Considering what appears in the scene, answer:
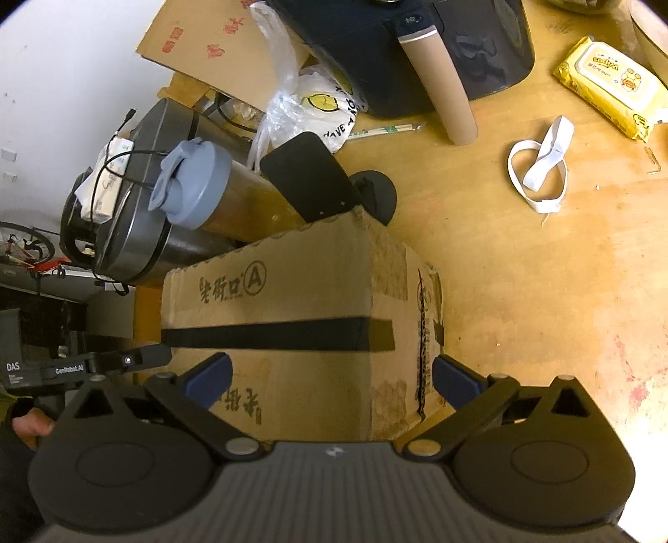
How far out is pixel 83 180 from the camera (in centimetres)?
46.6

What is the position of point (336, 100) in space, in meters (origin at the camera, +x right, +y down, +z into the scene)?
(0.008, -0.249, 0.369)

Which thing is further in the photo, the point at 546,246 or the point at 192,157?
the point at 192,157

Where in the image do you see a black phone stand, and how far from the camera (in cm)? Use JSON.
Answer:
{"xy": [317, 179], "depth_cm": 27.1}

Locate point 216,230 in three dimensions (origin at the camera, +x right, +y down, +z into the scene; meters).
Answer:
(-0.120, -0.056, 0.310)

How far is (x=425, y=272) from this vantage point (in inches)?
9.37

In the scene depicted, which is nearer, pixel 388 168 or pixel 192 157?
pixel 192 157

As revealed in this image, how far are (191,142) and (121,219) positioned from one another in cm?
14.6

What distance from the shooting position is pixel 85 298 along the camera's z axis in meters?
3.49

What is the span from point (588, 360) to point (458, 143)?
0.784 feet

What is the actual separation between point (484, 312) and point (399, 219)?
135mm

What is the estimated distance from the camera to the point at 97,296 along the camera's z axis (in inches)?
136.11

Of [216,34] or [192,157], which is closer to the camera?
[192,157]

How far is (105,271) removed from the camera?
33.2cm

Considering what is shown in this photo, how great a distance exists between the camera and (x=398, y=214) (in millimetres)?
329

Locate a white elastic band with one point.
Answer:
(538, 171)

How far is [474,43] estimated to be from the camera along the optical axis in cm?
20.9

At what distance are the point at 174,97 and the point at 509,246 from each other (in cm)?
82.4

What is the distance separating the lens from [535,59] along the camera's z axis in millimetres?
248

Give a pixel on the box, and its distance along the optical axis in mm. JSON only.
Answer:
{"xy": [288, 317], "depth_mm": 176}
